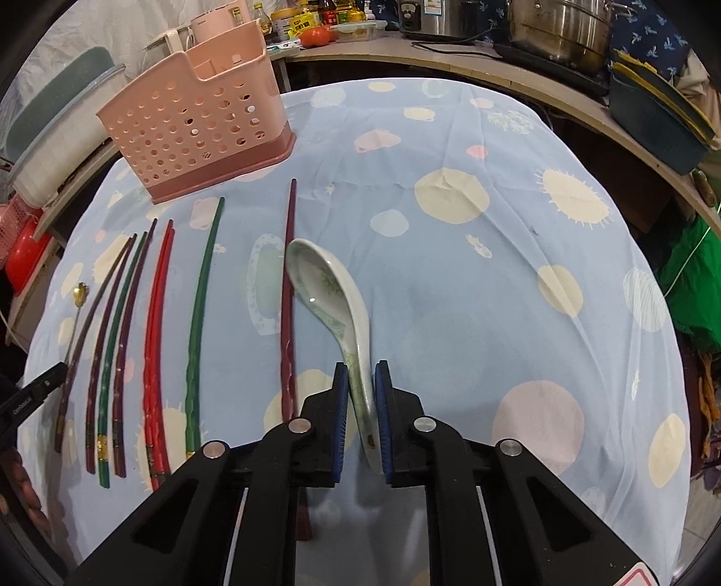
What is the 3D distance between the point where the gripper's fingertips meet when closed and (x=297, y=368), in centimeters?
3.4

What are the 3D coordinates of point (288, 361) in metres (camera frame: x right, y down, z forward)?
(-0.037, 0.029, 0.134)

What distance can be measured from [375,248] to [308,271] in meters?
0.040

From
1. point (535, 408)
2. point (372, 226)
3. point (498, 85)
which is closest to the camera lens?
point (535, 408)

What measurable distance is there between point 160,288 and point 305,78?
84.8cm

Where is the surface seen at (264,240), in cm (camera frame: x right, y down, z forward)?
(-6.6, -4.2, 17.7)

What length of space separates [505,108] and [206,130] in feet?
1.056

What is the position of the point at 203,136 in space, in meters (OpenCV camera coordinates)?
(-0.145, -0.152, 0.191)

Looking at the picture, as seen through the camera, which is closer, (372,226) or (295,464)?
(295,464)

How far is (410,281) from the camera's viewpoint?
14.5 centimetres

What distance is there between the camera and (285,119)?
23.2 cm

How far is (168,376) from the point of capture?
5.41 inches

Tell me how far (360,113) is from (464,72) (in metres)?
0.281

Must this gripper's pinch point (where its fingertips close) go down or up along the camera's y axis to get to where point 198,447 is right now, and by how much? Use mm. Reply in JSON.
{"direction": "down", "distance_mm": 39}

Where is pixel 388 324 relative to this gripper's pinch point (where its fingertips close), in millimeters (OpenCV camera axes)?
(12, -26, 8)

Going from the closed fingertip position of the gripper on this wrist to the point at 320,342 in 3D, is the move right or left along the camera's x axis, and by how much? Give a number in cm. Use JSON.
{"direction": "left", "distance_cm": 2.2}

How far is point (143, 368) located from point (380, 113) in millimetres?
316

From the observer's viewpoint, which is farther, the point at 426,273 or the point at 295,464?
the point at 426,273

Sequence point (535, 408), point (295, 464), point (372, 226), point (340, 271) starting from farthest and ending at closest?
1. point (372, 226)
2. point (340, 271)
3. point (535, 408)
4. point (295, 464)

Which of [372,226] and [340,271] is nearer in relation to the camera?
[340,271]

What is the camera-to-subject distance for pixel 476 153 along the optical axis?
0.638 ft

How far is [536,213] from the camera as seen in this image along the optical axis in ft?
0.511

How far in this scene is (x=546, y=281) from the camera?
0.432 ft

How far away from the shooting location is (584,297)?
12.4 cm

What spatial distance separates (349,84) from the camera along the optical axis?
290 mm

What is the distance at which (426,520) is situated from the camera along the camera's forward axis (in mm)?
89

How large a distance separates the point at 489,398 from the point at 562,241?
0.113 m
